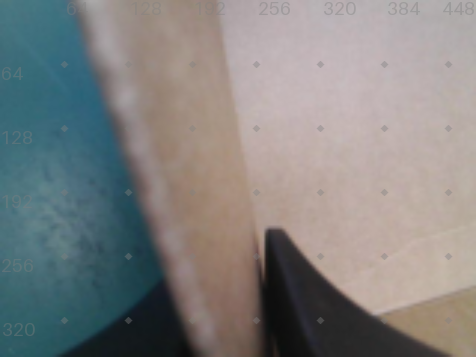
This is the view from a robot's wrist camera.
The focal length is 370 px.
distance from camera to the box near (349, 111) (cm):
17.0
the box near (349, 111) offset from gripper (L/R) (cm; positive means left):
-5.2
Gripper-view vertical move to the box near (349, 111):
up
